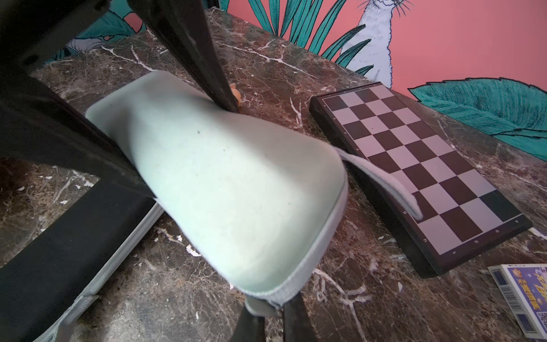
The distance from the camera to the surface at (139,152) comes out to 93 mm.
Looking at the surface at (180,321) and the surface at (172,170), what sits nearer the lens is the surface at (172,170).
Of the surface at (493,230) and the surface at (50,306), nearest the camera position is the surface at (50,306).
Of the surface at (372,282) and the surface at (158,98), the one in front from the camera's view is the surface at (158,98).
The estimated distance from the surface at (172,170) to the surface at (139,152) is 25 mm.
